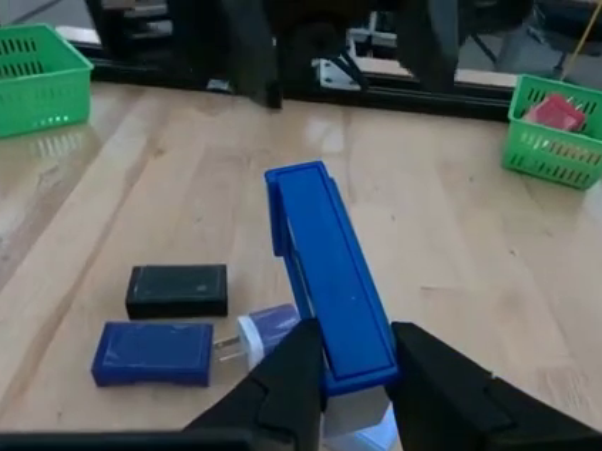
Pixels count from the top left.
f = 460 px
Input: ok so the light-blue block @ (365, 446) and the blue rectangle @ (150, 353), which one is further away from the camera in this shot
A) the blue rectangle
B) the light-blue block
Output: A)
Input: Check the length of the blue rectangle @ (150, 353).
A) 1.1 in
B) 5.1 in
C) 2.4 in
D) 0.5 in
Output: C)
